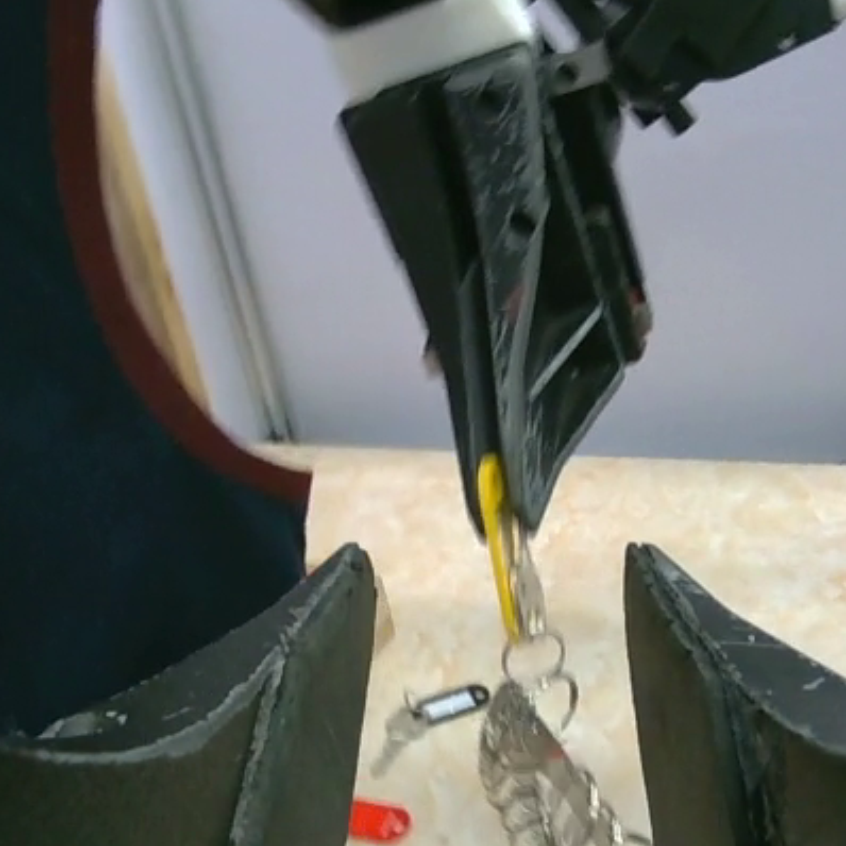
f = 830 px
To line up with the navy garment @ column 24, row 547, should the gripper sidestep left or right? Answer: Left.
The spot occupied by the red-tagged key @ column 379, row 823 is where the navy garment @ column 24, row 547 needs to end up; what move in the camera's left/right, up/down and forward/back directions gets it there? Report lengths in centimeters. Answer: Right by 14.8cm, down by 15.1cm, forward by 6.7cm.
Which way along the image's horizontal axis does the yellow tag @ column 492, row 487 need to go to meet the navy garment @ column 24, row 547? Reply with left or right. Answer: Left.
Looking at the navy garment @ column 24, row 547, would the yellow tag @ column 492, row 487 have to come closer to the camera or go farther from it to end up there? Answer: Farther.
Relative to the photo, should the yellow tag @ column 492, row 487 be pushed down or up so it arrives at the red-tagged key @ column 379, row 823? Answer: Down.
